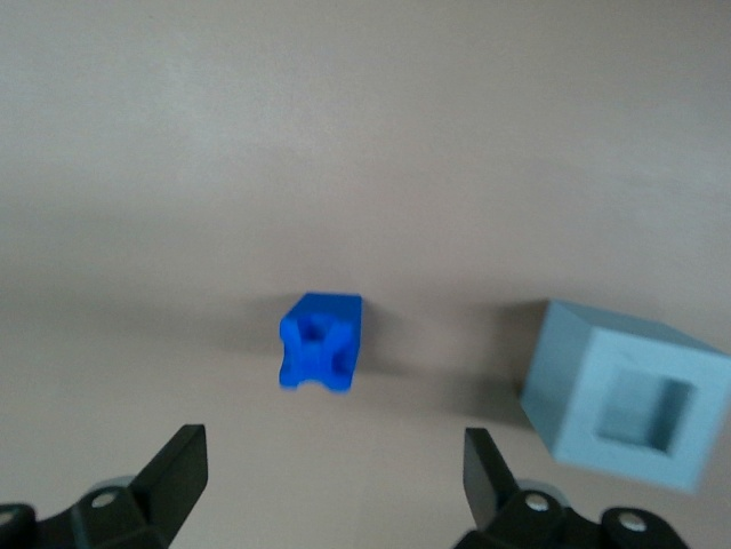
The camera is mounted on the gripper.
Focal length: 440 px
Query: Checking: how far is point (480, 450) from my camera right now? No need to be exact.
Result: Estimated at 12 cm.
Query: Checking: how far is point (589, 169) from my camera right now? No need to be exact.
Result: Estimated at 32 cm.
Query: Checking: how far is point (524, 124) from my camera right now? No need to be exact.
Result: Estimated at 32 cm.
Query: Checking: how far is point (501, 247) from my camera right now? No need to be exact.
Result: Estimated at 33 cm.
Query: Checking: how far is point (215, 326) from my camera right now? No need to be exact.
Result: Estimated at 35 cm.
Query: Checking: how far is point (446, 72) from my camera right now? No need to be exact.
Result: Estimated at 31 cm.
